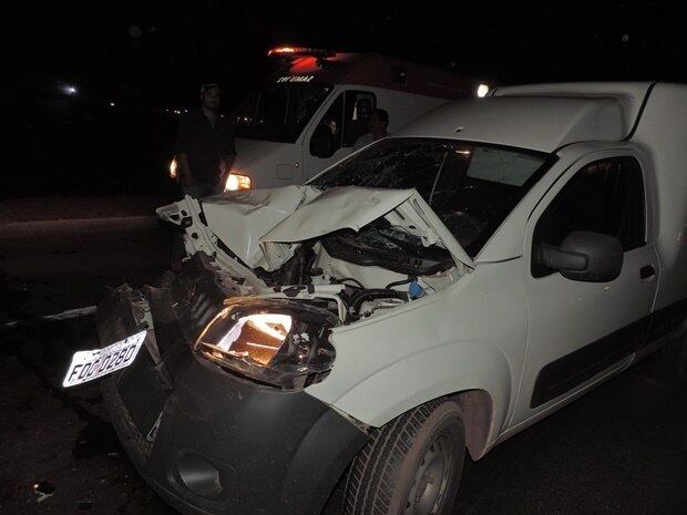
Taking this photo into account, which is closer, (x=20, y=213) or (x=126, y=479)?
(x=126, y=479)

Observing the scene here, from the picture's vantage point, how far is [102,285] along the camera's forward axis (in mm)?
5559

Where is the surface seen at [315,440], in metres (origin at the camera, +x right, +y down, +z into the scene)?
(-0.10, 0.62, 1.94)

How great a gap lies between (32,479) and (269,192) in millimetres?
1913

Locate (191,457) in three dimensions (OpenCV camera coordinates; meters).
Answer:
(-0.55, 0.72, 2.04)

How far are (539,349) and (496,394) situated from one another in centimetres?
32

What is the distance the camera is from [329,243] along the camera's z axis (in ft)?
9.66

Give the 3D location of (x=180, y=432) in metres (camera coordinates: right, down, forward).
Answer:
(-0.59, 0.63, 2.04)

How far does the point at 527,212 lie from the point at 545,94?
5.51 feet

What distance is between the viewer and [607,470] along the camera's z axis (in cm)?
316

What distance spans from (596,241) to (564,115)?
91 cm

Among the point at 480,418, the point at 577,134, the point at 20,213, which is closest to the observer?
the point at 480,418

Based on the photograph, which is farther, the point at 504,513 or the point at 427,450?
the point at 504,513

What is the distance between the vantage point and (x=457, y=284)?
2.32 metres

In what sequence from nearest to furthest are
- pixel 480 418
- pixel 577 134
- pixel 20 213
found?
pixel 480 418
pixel 577 134
pixel 20 213

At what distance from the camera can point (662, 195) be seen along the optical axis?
3303 mm

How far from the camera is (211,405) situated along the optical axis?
2.01 m

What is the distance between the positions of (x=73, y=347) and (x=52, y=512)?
1779mm

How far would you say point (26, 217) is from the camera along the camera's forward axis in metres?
7.82

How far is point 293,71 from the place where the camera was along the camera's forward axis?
7484mm

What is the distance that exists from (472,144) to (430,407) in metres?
1.55

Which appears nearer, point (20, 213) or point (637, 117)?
point (637, 117)

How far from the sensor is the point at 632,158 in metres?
3.16
